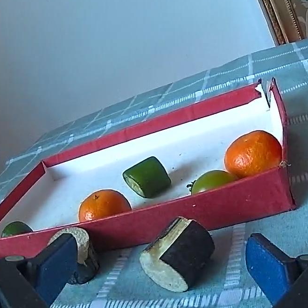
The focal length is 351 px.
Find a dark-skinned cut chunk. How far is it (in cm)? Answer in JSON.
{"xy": [179, 260], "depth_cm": 18.7}
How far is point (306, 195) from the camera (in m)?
0.227
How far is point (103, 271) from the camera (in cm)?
24.9
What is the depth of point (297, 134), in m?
0.308
